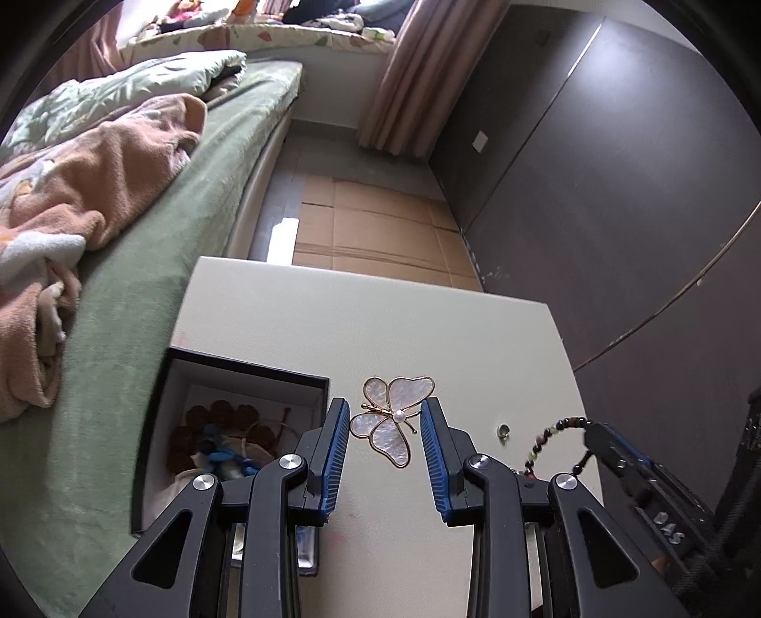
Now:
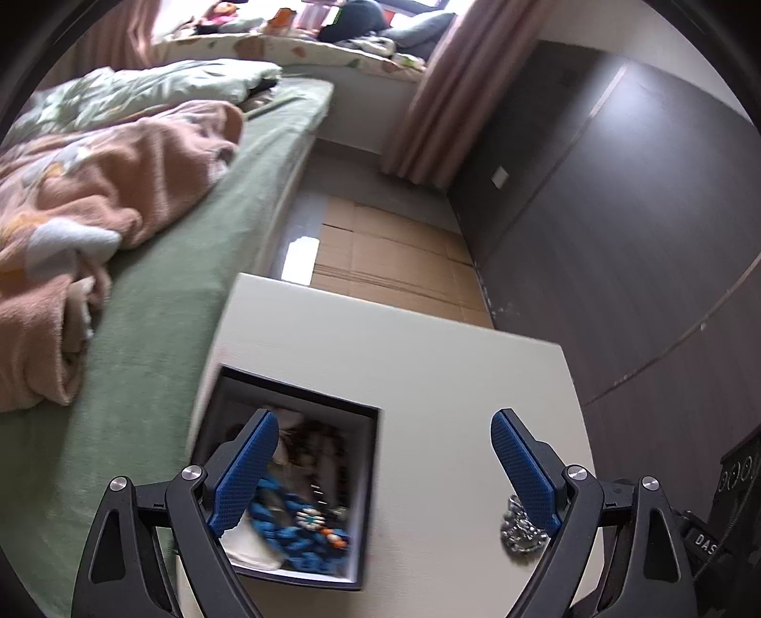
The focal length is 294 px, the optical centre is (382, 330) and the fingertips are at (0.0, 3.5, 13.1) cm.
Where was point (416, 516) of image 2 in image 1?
[388, 494]
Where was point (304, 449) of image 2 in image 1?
[263, 426]
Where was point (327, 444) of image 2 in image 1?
[289, 419]
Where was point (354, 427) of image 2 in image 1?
[312, 400]
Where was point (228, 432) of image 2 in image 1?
[188, 416]
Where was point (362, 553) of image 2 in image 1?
[316, 534]
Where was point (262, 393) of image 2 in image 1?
[215, 373]
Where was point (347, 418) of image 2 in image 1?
[301, 391]
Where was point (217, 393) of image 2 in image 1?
[167, 377]
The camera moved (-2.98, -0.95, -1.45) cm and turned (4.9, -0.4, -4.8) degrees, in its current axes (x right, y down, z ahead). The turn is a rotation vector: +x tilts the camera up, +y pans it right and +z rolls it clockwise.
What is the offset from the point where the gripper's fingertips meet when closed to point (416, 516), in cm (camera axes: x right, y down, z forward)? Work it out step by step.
Match in image 1: (388, 494)
Lens distortion: too large to triangulate
Depth by eye ≈ 19.3 cm
Right of the camera ≈ 2.6 cm
Down from the camera ≈ 14.3 cm
From the fingertips = (right, down, depth) - fingertips = (2.6, 14.3, 19.3) - (0.0, 3.5, 13.1) = (2.6, 10.8, 6.2) cm
Would the fingertips close on that exact spot? no
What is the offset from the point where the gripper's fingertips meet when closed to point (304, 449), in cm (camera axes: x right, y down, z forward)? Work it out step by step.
Match in image 1: (263, 426)
Lens distortion: too large to triangulate
Depth by eye ≈ 17.7 cm
Right of the camera ≈ -5.2 cm
Down from the camera ≈ 7.8 cm
From the fingertips = (right, down, depth) - fingertips = (-5.2, 7.8, 17.7) - (0.0, 3.5, 13.1) = (-5.2, 4.3, 4.6) cm
Would the fingertips close on that exact spot? no
